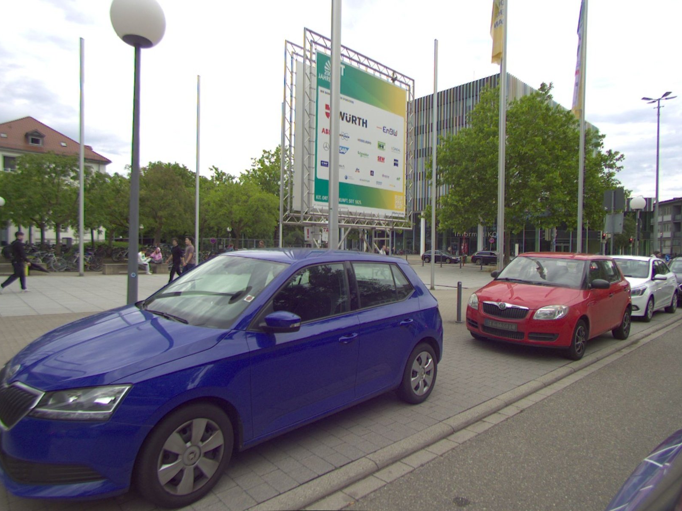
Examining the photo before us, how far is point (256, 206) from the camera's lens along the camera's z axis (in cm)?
2686

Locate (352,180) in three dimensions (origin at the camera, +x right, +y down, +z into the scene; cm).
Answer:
(24, -154, 903)

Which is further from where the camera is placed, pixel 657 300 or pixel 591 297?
pixel 657 300

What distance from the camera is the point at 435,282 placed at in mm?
21191

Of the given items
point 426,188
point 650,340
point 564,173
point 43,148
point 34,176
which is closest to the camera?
point 650,340

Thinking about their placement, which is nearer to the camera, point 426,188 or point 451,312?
point 451,312

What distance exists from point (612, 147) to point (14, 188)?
30586 mm

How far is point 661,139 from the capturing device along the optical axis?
37.4 m

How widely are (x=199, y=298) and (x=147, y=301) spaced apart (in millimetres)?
574

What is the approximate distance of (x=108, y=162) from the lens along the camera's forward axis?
51651 mm

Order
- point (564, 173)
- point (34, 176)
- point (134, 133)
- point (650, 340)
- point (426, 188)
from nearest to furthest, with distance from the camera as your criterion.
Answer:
point (134, 133) → point (650, 340) → point (34, 176) → point (564, 173) → point (426, 188)

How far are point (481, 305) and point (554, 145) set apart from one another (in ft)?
73.0

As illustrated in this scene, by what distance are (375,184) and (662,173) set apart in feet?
127

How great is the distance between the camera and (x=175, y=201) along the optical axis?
79.0ft

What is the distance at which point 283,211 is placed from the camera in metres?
8.39

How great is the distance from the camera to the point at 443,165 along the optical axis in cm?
2970

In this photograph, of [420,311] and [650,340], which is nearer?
[650,340]

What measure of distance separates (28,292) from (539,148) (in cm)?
2476

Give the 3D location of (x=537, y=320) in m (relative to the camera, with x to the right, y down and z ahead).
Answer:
(2.71, 0.86, 6.02)

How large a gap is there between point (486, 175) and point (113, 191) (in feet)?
77.0

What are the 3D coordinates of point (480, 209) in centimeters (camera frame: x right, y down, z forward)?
(899, -290, 2799)

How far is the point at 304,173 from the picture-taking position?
8748 mm

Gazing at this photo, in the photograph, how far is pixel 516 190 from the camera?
2933 cm
